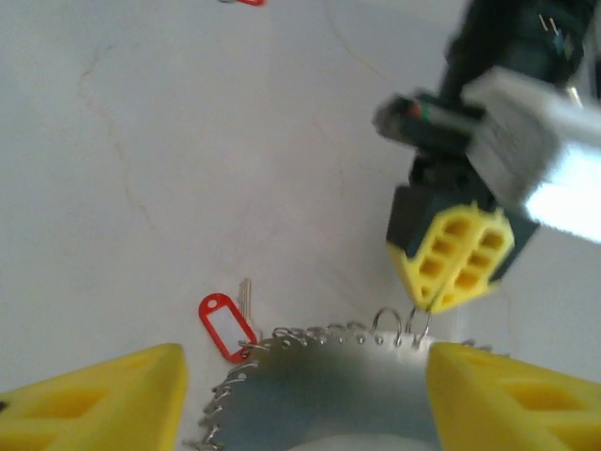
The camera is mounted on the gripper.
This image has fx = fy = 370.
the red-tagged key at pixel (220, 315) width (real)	2.2cm.
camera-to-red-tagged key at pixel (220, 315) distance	23.2cm.
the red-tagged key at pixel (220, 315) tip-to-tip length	4.5cm.
